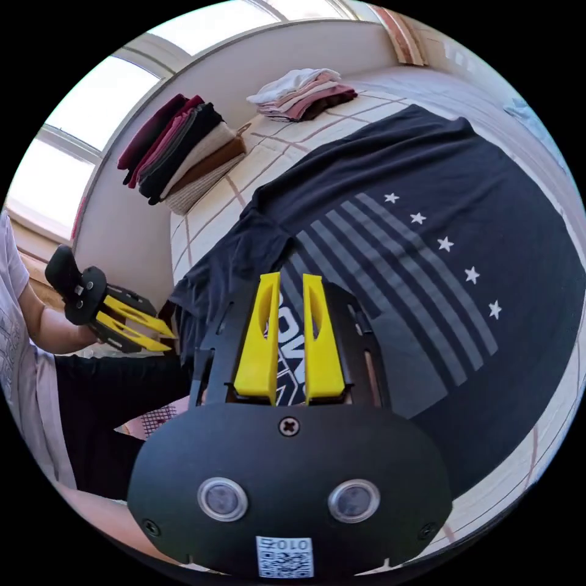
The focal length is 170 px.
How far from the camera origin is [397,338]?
0.502 feet

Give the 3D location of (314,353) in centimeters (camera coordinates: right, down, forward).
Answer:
(0.9, 2.4, 7.3)

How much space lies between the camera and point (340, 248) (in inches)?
8.09

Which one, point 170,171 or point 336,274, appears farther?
point 170,171

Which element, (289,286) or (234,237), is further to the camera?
(234,237)

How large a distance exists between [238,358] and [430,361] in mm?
176

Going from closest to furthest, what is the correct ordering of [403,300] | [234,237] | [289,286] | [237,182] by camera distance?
[403,300] → [289,286] → [234,237] → [237,182]

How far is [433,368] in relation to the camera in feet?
0.42

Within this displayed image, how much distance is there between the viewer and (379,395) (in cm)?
5.8

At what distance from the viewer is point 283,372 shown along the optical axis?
0.20 metres

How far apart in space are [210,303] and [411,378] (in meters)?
0.31

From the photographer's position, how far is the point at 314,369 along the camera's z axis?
6.7cm

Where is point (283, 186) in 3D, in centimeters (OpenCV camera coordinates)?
(-1.8, -20.2, 27.1)

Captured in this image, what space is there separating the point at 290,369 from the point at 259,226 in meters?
0.23

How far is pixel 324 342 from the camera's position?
0.08 m

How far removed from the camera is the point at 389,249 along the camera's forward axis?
0.582 feet

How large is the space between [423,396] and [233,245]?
0.35 meters

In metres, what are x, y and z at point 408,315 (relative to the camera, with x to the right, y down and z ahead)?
(0.119, 0.018, 0.153)

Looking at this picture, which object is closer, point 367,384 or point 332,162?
point 367,384

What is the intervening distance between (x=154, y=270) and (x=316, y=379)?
1.51 m

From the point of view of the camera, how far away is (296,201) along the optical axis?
10.05 inches

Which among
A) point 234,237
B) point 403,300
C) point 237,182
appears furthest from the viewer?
point 237,182

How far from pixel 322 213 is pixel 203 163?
49.1 cm
